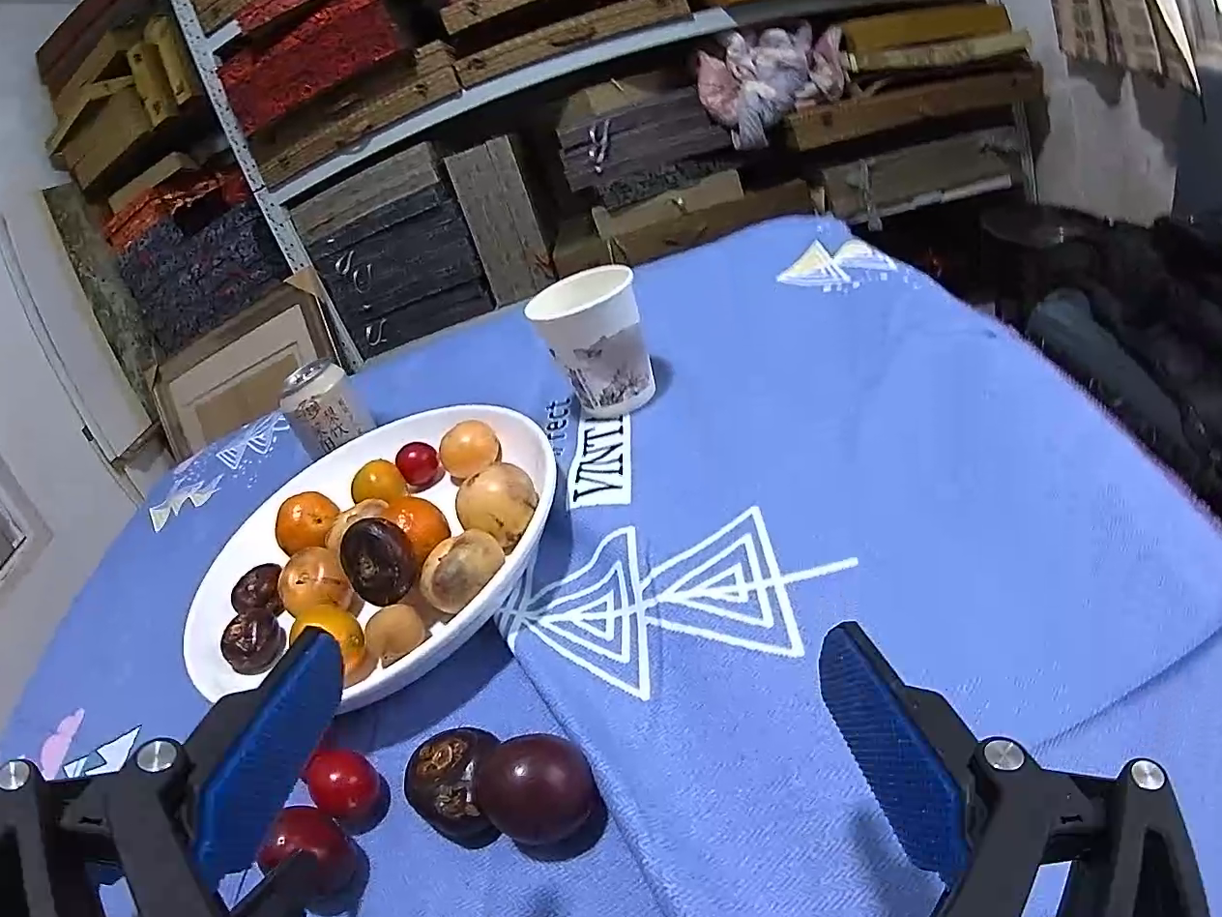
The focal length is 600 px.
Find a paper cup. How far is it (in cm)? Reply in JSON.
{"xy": [596, 345], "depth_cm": 36.2}
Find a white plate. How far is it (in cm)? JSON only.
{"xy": [214, 626], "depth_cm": 31.6}
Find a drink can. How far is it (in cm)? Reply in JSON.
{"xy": [320, 408], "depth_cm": 44.4}
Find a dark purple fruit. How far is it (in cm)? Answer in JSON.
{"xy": [535, 787], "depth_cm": 16.5}
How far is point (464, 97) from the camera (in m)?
1.111
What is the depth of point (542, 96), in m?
1.195
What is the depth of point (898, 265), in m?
0.418
